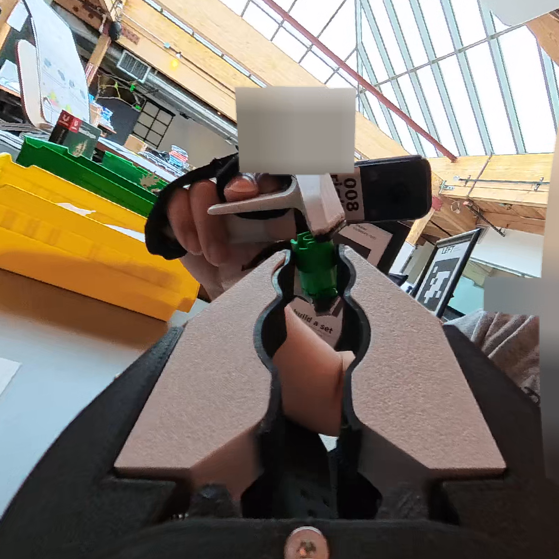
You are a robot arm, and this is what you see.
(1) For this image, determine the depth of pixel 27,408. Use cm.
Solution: 30.9
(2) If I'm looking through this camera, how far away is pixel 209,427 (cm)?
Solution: 7.2
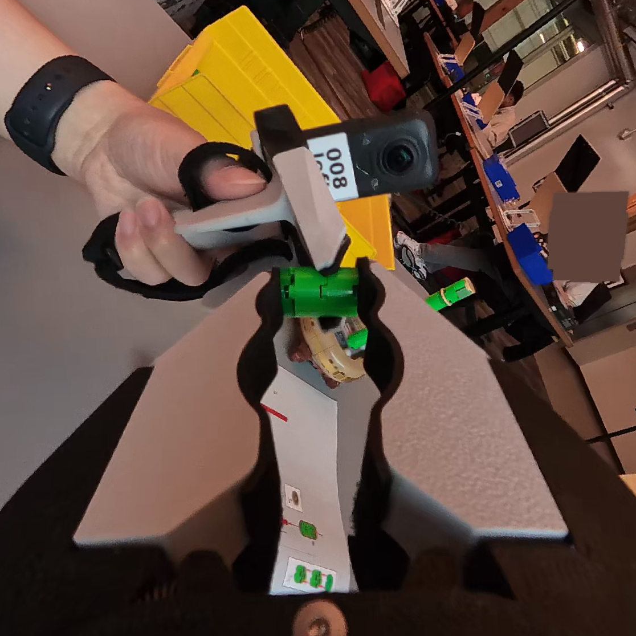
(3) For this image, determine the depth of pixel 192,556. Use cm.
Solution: 6.1
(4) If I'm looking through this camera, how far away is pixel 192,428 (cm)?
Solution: 8.1
